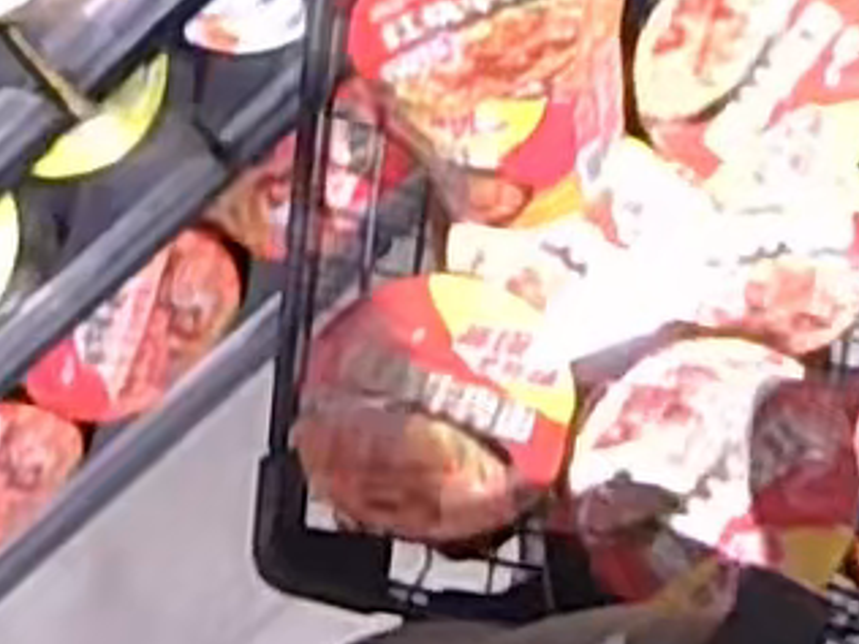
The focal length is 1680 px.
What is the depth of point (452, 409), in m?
0.812
